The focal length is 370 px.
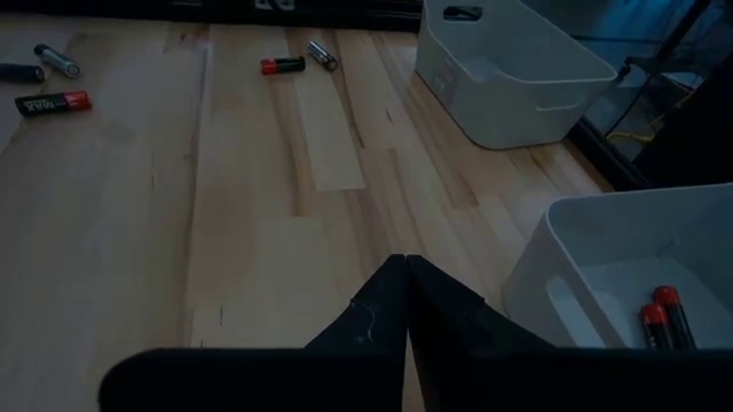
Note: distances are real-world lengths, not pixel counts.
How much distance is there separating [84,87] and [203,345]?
29.4 centimetres

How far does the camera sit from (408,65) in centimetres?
47.0

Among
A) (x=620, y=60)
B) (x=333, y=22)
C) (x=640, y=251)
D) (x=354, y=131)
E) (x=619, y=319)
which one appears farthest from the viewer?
(x=620, y=60)

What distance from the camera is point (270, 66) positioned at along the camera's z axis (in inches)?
15.83

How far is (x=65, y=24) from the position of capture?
41.4 centimetres

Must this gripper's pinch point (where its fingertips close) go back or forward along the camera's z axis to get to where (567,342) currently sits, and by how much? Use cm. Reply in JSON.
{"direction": "forward", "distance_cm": 7.8}

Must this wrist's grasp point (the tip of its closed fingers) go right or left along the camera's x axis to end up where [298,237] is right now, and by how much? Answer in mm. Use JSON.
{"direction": "left", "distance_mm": 62}

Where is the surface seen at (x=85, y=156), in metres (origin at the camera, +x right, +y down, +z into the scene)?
(-0.225, -0.041, 0.290)

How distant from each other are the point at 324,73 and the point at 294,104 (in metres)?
0.074

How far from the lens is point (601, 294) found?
0.272 metres

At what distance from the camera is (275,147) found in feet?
1.082

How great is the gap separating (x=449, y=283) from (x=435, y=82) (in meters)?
0.376

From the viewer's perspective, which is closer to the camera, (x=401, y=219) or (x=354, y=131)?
(x=401, y=219)

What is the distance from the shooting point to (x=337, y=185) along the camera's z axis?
1.016 feet

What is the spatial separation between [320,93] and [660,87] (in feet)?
8.666

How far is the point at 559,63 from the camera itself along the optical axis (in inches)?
16.01

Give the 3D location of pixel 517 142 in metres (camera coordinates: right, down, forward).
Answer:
(0.150, -0.067, 0.375)

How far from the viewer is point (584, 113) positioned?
40.3 cm

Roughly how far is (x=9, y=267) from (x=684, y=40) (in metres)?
3.557

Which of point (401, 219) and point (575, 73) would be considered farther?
point (575, 73)

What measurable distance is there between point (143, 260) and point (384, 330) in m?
0.231

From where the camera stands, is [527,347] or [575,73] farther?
[575,73]

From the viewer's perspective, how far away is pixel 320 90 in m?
0.401

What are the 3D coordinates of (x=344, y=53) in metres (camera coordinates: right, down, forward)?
(-0.032, -0.197, 0.468)

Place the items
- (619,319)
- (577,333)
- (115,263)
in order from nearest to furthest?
(577,333), (115,263), (619,319)

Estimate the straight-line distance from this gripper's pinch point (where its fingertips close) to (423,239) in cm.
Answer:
17.8

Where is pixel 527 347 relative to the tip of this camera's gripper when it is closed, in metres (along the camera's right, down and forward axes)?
(0.013, 0.003, -0.054)
